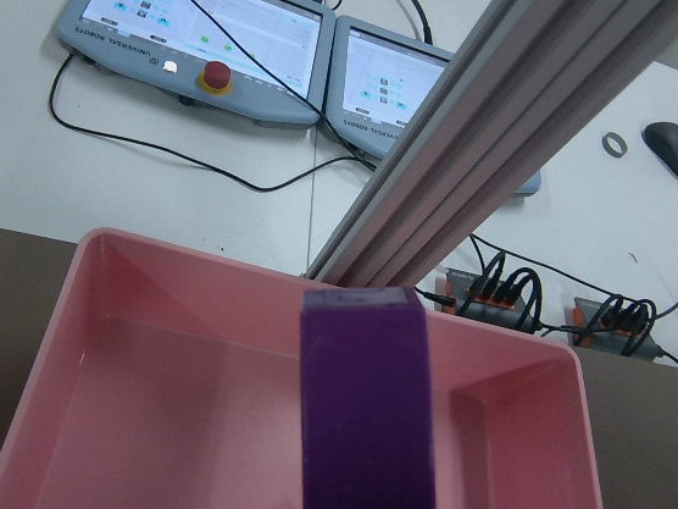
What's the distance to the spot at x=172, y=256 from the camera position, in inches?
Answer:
Roughly 12.8 inches.
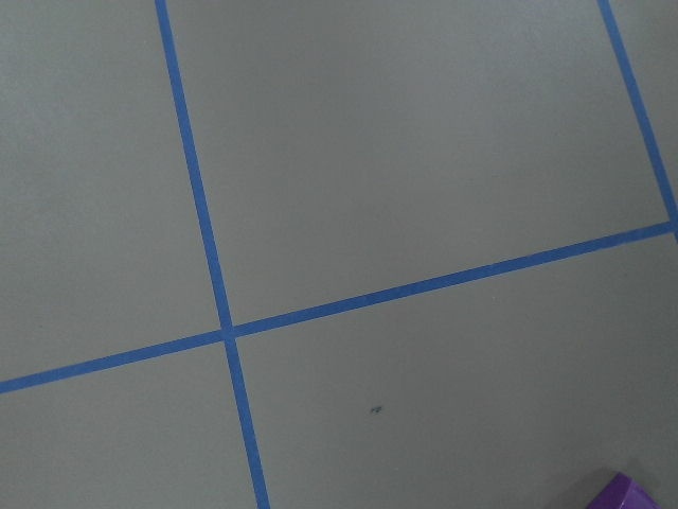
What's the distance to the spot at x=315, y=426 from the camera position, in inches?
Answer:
Roughly 16.4 inches.
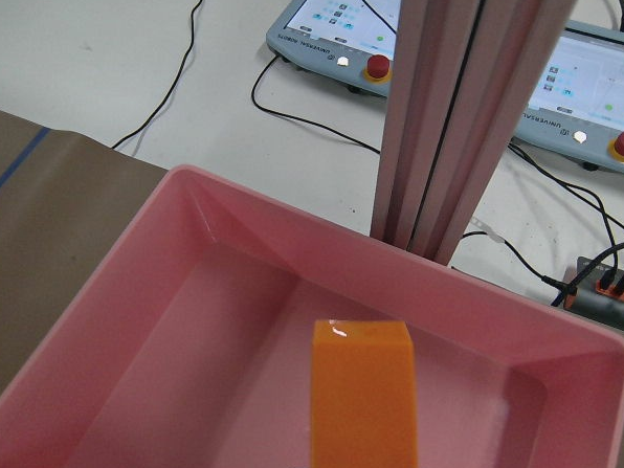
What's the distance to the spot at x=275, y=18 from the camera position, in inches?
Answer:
Roughly 29.1 inches.
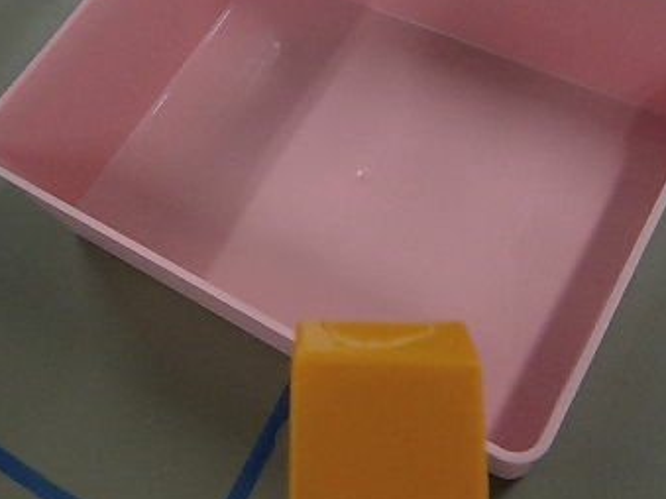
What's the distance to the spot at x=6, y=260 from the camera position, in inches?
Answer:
Roughly 21.8 inches.
